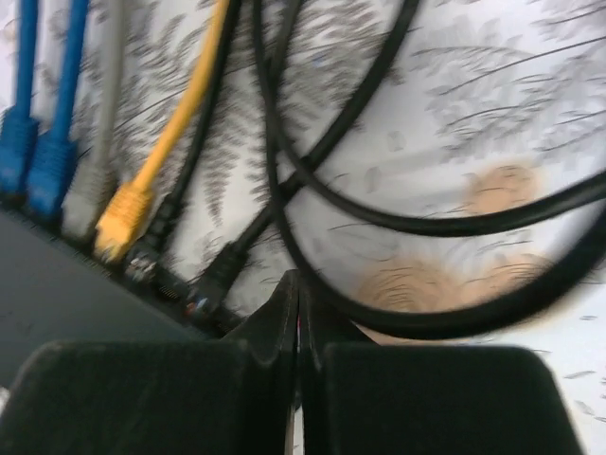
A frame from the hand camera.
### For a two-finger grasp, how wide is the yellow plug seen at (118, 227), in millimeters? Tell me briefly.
The breadth of the yellow plug seen at (118, 227) is about 14 millimeters.

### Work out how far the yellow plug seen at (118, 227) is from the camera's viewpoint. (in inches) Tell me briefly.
In this image, the depth of the yellow plug seen at (118, 227) is roughly 5.6 inches.

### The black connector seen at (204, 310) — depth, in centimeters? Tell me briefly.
The z-distance from the camera to the black connector seen at (204, 310) is 15.0 centimeters.

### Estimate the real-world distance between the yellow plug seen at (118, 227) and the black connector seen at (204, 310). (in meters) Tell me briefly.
The yellow plug seen at (118, 227) and the black connector seen at (204, 310) are 0.046 meters apart.

